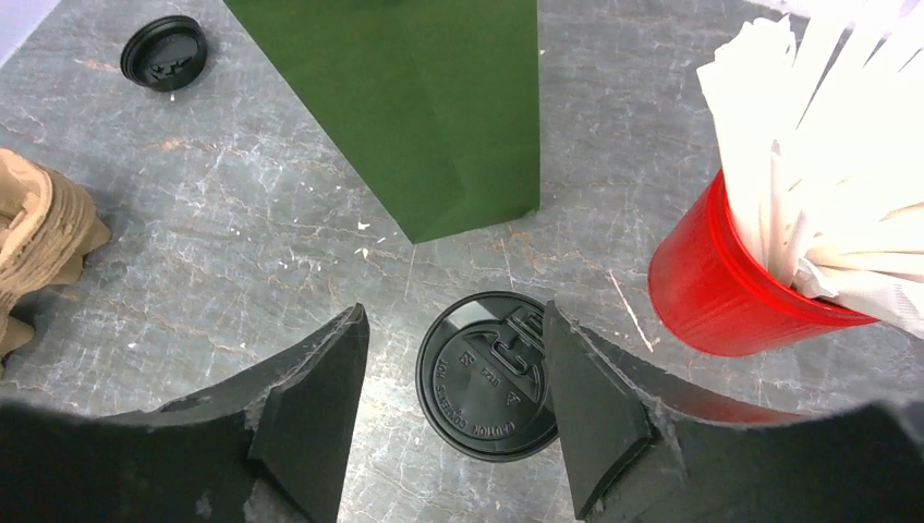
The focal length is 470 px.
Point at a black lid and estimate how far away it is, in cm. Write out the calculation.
Location: (483, 386)
Edge pixels: (474, 296), (493, 461)
Size in pixels = sqrt((493 - 474)^2 + (461 - 296)^2) = 166 px
Physical size: about 8.4 cm
Depth = focal length * physical size / size in pixels = 470 * 8.4 / 166 = 23.8 cm
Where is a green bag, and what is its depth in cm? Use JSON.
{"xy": [409, 71], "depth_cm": 21.5}
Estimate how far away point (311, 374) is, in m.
0.09
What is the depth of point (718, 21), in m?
0.42
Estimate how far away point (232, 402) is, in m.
0.07
